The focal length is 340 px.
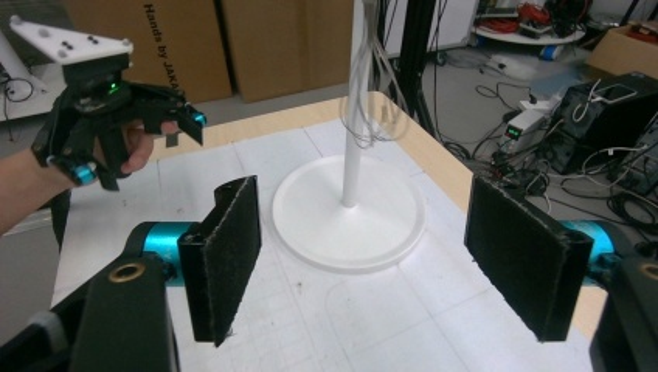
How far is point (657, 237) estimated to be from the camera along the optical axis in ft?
3.925

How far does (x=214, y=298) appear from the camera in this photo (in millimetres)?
71

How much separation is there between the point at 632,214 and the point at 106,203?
5.513 feet

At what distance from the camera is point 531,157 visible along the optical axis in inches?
58.56

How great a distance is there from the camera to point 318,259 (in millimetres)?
396

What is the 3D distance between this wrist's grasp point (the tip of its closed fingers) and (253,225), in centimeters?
3.4

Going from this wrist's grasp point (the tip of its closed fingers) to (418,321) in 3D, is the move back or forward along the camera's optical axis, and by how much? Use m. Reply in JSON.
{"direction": "forward", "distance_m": 0.239}

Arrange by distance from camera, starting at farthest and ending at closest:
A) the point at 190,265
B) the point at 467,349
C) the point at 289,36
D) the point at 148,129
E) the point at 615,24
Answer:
the point at 615,24, the point at 289,36, the point at 148,129, the point at 467,349, the point at 190,265

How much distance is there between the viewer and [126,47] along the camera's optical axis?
309 mm

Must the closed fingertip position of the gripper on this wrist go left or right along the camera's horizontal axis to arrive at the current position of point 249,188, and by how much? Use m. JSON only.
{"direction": "left", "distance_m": 0.031}

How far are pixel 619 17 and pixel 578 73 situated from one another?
24.13 inches

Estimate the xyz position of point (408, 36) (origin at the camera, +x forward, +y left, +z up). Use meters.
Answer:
(1.272, -0.303, 0.565)

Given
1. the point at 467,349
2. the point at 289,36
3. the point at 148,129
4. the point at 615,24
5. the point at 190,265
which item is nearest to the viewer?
the point at 190,265

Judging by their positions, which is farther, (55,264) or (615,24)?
(615,24)

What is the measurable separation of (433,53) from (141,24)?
176.7 cm

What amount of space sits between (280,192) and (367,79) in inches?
8.32

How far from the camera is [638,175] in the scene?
1.323m

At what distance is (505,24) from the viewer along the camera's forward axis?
2.325m

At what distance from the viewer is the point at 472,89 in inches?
80.07

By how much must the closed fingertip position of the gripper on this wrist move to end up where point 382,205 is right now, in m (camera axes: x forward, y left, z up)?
(0.348, -0.064, -0.020)

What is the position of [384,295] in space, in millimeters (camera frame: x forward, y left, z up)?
(373, -61, -122)

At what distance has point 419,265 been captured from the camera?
401 mm

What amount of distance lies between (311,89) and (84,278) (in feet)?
5.922

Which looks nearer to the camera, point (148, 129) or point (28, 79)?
point (148, 129)

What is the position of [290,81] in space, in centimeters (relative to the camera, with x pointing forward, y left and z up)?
(195.7, 21.9, 60.5)

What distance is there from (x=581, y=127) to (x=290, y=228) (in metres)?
1.380

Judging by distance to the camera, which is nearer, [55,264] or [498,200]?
[498,200]
